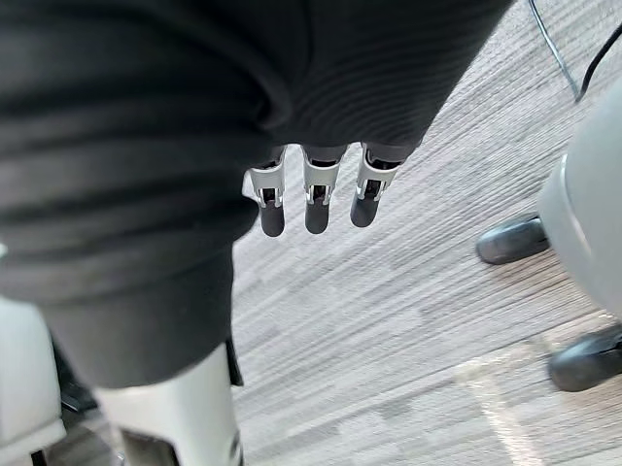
Checking: how far is the point at 42,393 from my camera right now?
33.2 in
Give me the range from the camera to the point at 310,317.
26.3 in
Distance of the point at 369,320 from the lens?
23.6 in
closest to cam between the point at 132,367 and the point at 334,356?
the point at 132,367
